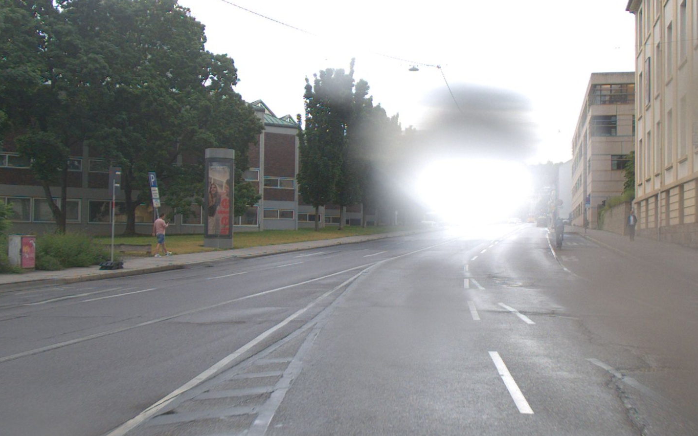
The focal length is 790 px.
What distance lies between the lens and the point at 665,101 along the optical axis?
4602 cm

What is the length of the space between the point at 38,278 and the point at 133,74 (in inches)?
1276

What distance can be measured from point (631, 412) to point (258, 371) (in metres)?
3.74

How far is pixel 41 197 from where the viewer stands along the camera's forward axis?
57.6 meters

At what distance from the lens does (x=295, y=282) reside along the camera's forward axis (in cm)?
2013

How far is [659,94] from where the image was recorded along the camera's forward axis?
48816 mm

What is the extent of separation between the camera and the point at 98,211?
67.1m

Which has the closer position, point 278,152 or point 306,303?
point 306,303

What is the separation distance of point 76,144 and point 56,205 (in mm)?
3895

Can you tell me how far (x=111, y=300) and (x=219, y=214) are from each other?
23.0 m

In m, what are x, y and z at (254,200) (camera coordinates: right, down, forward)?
(-6.64, -1.15, 55.83)

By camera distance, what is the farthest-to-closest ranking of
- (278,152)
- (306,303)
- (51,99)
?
(278,152) > (51,99) > (306,303)

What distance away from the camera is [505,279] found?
20.0 meters

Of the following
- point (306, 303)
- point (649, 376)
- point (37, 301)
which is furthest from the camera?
point (37, 301)

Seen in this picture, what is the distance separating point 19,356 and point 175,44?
45.9 metres

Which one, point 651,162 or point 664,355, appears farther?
point 651,162

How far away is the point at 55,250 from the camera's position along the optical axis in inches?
997

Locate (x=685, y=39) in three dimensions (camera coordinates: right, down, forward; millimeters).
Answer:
(17755, -9007, 40886)

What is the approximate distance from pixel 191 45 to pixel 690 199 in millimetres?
33961

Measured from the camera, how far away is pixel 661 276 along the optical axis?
20571 millimetres

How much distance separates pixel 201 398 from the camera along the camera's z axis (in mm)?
6791

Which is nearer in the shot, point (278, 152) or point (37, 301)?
point (37, 301)

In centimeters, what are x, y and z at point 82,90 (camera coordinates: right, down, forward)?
(-1811, -833, 5486)
